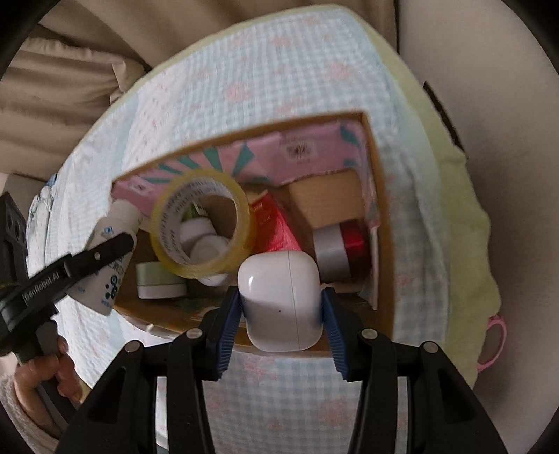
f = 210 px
* **the white rounded earbud case physical width:** 4.1 cm
* **farther target (the white rounded earbud case, the red packet):** the red packet
* **the pale green jar seen at [158, 279]–the white rounded earbud case seen at [280, 276] distance:** 19.0 cm
